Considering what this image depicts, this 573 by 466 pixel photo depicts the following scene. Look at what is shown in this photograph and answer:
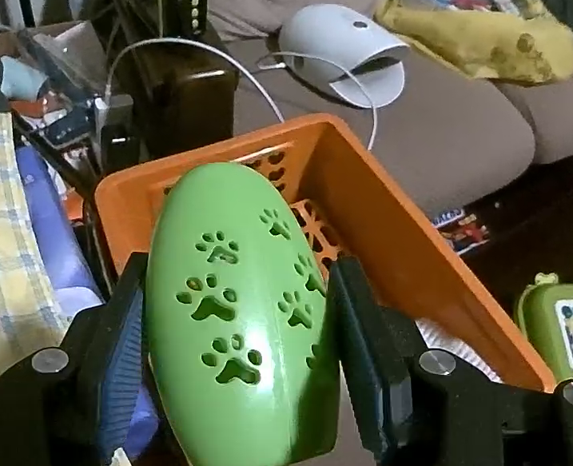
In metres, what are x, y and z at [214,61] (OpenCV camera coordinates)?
(-0.075, -0.179, 0.491)

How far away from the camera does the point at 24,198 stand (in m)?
0.338

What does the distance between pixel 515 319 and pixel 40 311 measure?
78.9cm

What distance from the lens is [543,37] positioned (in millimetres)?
800

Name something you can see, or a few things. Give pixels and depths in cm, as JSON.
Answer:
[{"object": "orange basket", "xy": [415, 235], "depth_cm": 39.0}]

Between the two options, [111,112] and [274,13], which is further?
[274,13]

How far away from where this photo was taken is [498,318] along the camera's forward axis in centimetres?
33.4

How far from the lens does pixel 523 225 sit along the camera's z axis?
1.168 m

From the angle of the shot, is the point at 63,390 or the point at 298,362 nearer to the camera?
the point at 63,390

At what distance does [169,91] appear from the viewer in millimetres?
476

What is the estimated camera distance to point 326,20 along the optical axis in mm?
723

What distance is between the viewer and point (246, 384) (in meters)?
0.093

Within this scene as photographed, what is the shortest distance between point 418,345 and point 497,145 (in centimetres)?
78.3

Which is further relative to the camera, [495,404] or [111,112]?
[111,112]

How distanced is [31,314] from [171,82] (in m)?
0.286

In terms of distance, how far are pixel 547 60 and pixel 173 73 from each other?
2.370 feet

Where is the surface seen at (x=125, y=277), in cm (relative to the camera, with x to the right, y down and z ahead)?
(-3.5, 1.1, 10.5)

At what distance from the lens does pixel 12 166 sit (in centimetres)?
35.3
